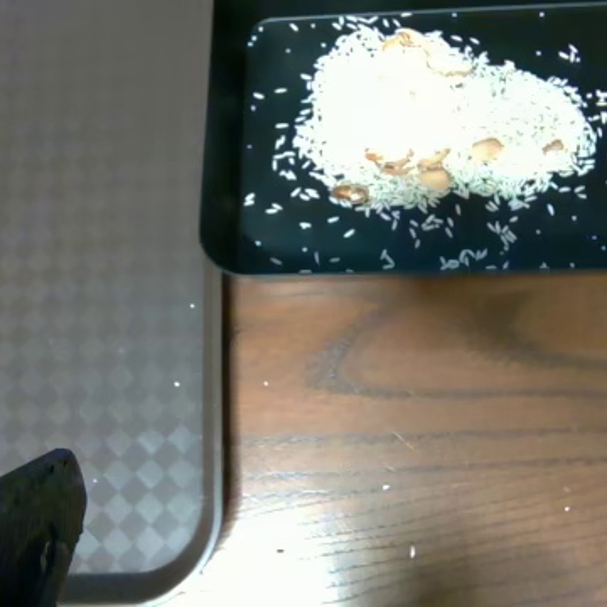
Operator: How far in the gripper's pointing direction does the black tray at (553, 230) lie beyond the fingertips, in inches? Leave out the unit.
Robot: 8.7
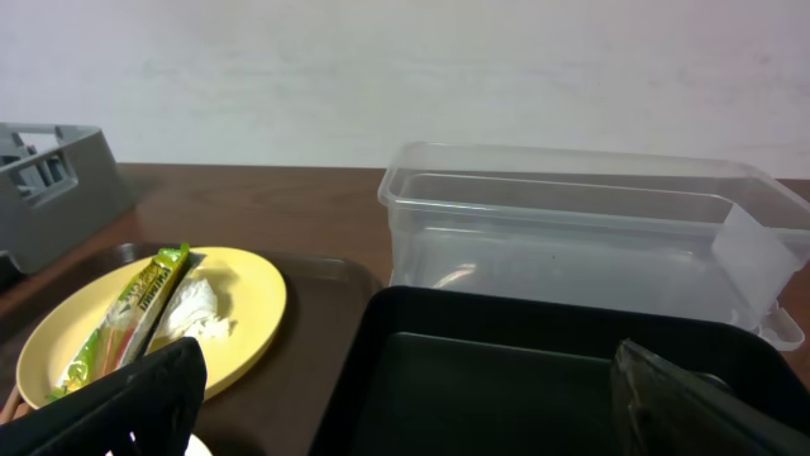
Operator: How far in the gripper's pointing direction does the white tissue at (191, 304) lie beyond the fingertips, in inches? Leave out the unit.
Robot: 7.7
